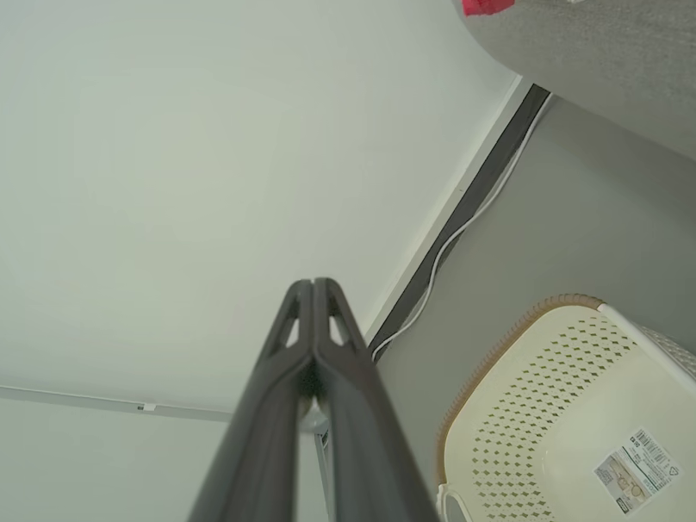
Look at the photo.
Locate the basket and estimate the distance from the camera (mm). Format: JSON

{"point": [603, 439], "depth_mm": 461}

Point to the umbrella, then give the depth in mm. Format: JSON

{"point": null, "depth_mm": null}

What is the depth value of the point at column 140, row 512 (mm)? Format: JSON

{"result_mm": 675}

